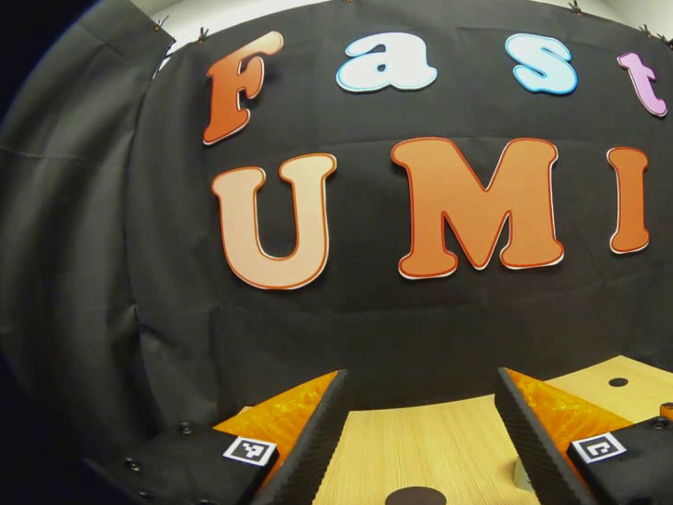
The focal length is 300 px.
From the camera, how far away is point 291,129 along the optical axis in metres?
0.629

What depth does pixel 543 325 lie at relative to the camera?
54.3 centimetres

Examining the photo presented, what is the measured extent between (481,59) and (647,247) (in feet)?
2.355

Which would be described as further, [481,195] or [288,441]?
[481,195]

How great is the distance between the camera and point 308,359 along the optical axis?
653mm

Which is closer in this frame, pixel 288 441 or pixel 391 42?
pixel 288 441

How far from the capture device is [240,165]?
2.172 feet

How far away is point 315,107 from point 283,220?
302 millimetres

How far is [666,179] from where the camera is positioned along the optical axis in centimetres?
40.6

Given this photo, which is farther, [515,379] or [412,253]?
[412,253]

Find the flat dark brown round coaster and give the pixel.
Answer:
[416, 502]

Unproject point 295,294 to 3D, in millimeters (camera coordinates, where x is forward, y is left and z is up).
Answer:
(647, 94, -103)

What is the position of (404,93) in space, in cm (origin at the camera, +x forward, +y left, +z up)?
(56.8, -13.0, 40.6)

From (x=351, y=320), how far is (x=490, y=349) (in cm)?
32.1

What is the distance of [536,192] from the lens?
519 mm

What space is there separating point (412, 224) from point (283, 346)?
0.428 metres

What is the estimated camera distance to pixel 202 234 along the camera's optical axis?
2.280 feet

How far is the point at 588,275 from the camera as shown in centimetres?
50.9
